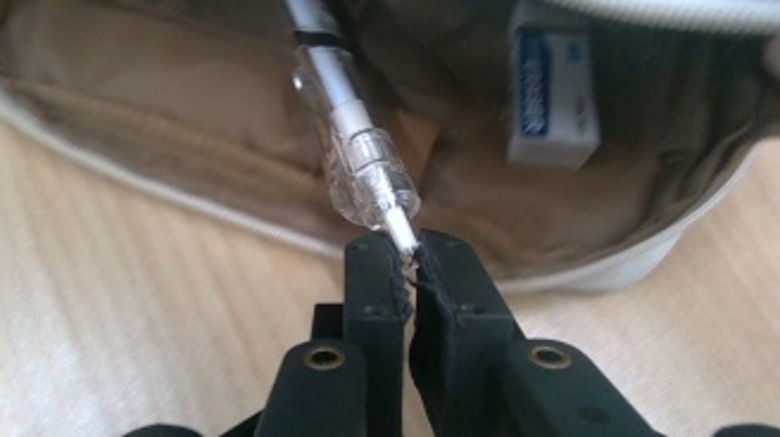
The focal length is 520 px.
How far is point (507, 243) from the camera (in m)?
0.116
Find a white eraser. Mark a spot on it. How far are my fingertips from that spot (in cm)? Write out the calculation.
Where the fingertips would meet: pixel (398, 283), depth ≈ 11.2 cm
White eraser: pixel (557, 131), depth ≈ 11.4 cm
Forward = object depth - fingertip depth = 11.4 - 11.2 = 0.2 cm
Right of the fingertips ≈ 3.5 cm
Down from the fingertips ≈ -3.3 cm
Distance = √(forward² + right² + down²) = √(0.2² + 3.5² + (-3.3)²) = 4.8 cm
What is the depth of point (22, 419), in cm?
12.1
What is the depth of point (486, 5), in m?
0.139
